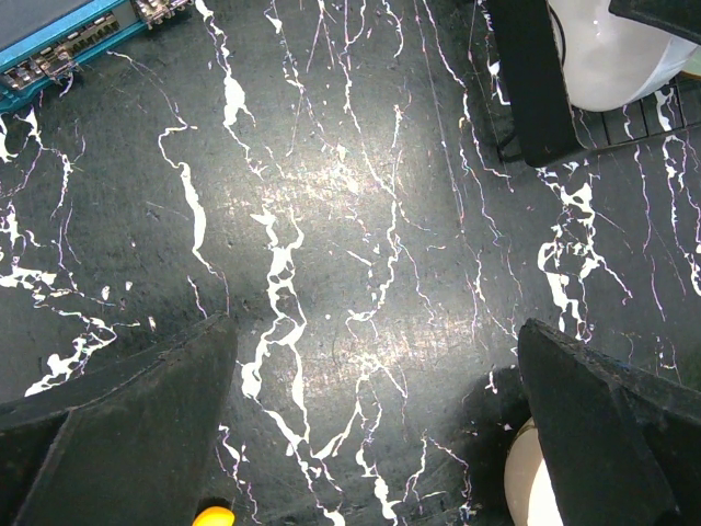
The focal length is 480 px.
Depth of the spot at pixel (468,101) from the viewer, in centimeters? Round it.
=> 31 cm
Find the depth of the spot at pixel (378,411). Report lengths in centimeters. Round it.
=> 30 cm
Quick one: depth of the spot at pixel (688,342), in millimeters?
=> 363 mm
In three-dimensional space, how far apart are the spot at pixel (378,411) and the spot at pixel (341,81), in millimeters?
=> 208 mm
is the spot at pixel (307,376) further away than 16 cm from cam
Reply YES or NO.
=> YES
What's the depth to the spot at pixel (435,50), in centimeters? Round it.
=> 31 cm
